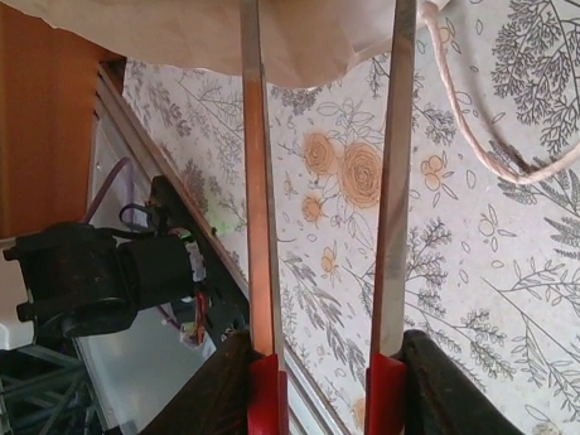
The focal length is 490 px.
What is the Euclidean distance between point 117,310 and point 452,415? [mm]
~380 mm.
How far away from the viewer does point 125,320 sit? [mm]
~416 mm.
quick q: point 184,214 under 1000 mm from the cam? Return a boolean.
True
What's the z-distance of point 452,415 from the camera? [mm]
~62 mm.
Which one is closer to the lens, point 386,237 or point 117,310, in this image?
Point 386,237.
